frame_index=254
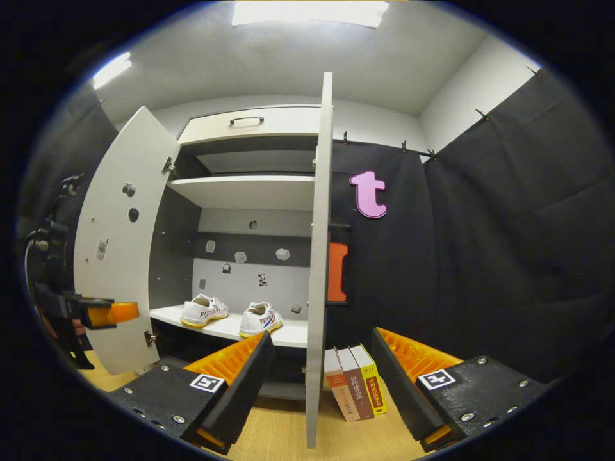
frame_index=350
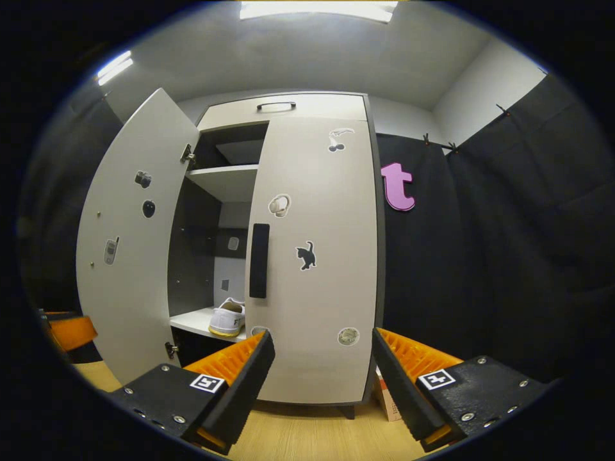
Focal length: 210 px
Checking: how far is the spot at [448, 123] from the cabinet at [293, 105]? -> That's roughly 185.6cm.
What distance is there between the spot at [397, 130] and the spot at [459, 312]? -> Approximately 172.1cm.
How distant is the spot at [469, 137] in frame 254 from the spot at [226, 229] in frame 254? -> Roughly 128.3cm in a straight line.
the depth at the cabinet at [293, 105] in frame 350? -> 50.3cm or so.
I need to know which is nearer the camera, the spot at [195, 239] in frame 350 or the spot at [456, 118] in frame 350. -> The spot at [195, 239] in frame 350, by the look of it.
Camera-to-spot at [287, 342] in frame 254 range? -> Close to 42.3cm.
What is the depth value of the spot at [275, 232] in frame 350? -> I'd estimate 40.3cm.
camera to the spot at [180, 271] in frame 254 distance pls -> 63.7cm.
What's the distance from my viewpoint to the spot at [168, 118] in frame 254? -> That's 164.3cm.
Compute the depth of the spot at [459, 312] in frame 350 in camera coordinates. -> 69.7cm or so.
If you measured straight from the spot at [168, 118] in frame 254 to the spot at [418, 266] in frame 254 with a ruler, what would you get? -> Straight line: 288.1cm.
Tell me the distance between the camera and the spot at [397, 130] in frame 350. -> About 154.6cm from the camera.
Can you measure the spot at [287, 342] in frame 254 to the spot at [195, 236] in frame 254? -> About 59.3cm apart.
